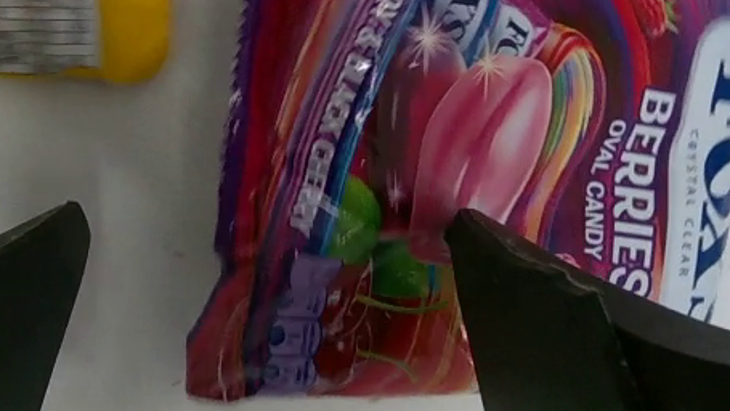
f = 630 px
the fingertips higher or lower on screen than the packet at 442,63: lower
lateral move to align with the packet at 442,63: right by 37 mm
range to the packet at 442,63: 132 mm
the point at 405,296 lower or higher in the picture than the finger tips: lower
